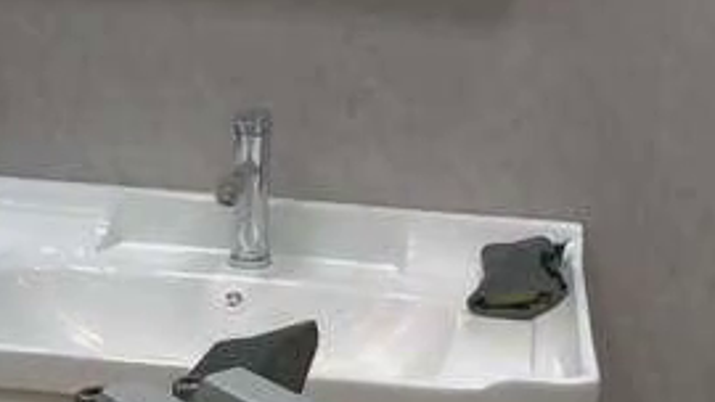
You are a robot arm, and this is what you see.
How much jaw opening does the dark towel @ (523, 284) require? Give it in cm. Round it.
9
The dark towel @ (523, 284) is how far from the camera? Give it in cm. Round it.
114
